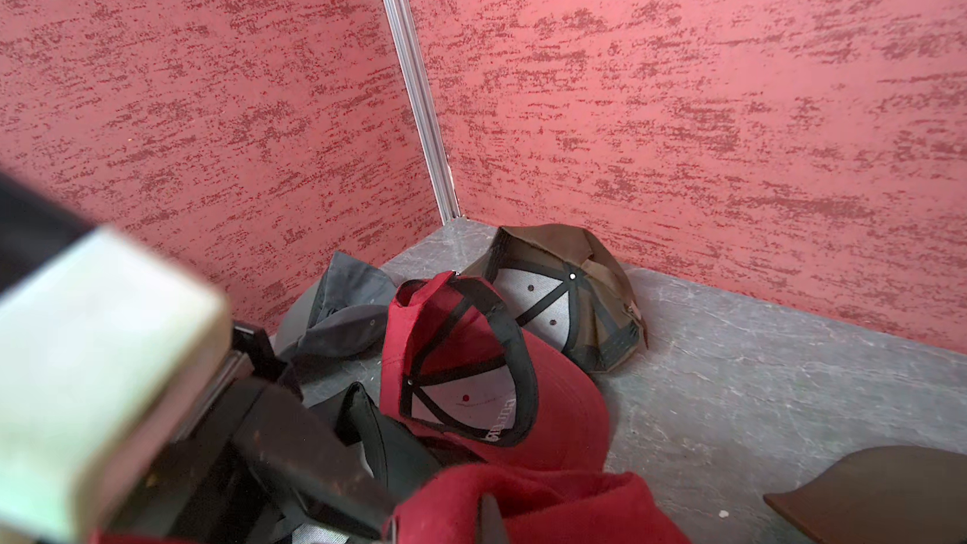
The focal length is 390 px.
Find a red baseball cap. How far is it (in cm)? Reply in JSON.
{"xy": [478, 384], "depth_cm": 47.6}
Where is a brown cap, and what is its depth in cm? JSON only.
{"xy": [560, 280], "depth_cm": 55.6}
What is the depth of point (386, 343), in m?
0.347
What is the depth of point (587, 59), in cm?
51.8
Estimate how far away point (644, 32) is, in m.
0.451
